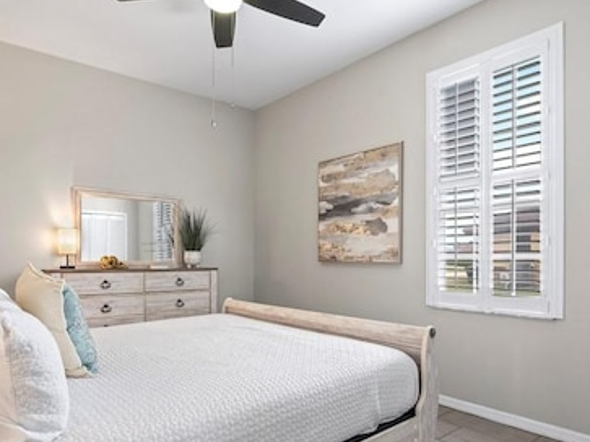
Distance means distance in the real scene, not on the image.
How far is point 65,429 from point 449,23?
339 centimetres

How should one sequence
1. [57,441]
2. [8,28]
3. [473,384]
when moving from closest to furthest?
[57,441] → [473,384] → [8,28]

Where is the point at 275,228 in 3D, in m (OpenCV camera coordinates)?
(-0.21, 0.11, 4.76)

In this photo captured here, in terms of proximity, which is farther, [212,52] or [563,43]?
[212,52]

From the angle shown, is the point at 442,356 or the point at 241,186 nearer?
the point at 442,356

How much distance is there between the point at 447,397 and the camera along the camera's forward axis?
293 cm

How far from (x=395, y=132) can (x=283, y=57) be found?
1209 mm

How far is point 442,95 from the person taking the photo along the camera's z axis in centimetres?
320

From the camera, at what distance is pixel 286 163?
15.2 ft

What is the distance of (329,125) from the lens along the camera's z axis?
4.16 metres

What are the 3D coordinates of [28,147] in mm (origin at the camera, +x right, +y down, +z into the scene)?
(-2221, -595, 3678)

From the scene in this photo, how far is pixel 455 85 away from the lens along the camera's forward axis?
3.12 metres

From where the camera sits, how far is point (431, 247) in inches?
123

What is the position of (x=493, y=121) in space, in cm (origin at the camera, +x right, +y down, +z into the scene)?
(135, -66, 285)

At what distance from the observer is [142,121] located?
4.30m

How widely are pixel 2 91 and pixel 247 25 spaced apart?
2.08 m

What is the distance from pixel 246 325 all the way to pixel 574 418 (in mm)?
2048

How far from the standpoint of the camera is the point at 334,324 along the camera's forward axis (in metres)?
2.33

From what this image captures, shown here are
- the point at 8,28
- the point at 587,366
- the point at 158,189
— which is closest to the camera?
the point at 587,366

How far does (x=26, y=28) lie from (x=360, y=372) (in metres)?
3.55

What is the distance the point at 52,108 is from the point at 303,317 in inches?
116

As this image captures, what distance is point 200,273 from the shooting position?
4.08 meters

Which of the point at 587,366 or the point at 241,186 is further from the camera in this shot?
the point at 241,186
